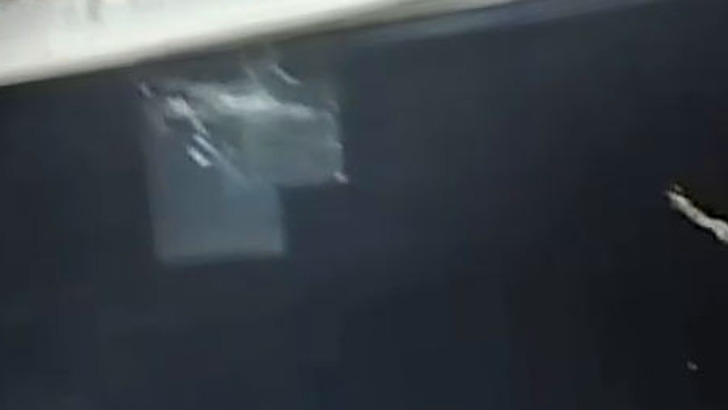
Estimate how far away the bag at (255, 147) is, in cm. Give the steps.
Endpoints: (144, 160), (346, 160)
Physical size ~ 8.9 cm
Apparent size = 346 - 144 = 202 px
Focal length ~ 1070 px
Depth = focal length * physical size / apparent size = 1070 * 8.9 / 202 = 47.1 cm
